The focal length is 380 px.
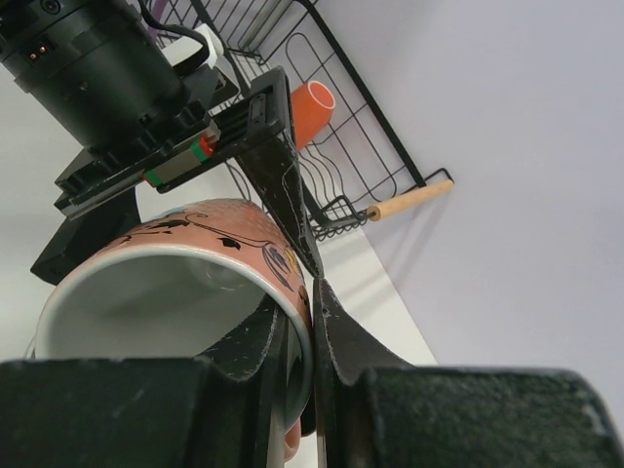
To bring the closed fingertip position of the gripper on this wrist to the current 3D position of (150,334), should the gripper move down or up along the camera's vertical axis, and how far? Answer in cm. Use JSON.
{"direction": "down", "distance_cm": 2.2}

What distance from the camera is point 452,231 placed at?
0.63 meters

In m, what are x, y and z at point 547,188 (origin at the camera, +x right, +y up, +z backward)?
(0.333, 0.069, -0.535)

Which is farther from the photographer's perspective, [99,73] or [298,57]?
[298,57]

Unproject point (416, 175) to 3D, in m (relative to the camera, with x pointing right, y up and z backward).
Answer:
(0.178, 0.104, -0.648)

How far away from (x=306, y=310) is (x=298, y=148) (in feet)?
1.88

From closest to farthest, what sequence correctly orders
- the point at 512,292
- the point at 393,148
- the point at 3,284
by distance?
the point at 3,284
the point at 512,292
the point at 393,148

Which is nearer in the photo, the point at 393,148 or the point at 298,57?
the point at 393,148

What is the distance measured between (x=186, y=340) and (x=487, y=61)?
57.7 centimetres

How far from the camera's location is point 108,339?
0.473ft

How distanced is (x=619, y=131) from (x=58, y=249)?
0.60 meters

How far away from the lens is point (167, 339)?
0.564 ft

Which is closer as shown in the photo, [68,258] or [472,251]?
[68,258]

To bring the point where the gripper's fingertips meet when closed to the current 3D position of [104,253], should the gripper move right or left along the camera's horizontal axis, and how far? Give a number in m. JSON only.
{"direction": "left", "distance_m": 0.056}

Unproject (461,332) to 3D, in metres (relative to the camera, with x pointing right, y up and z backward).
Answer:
(0.257, -0.164, -0.651)

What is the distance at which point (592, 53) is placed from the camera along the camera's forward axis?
0.48 meters

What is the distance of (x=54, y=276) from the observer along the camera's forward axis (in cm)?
18.2

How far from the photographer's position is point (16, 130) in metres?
0.39

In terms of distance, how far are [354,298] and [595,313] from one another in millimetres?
340

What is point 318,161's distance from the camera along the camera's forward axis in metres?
0.73

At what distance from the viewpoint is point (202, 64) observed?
0.22 meters

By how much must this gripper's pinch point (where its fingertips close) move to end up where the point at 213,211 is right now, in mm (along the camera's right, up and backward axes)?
(-35, 30, -1)

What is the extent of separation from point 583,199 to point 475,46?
268 mm

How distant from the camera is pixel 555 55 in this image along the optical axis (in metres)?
0.50

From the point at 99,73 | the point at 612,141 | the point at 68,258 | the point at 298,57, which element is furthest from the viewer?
the point at 298,57

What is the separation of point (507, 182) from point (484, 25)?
0.754 feet

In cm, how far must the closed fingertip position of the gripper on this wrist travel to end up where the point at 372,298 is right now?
52.7
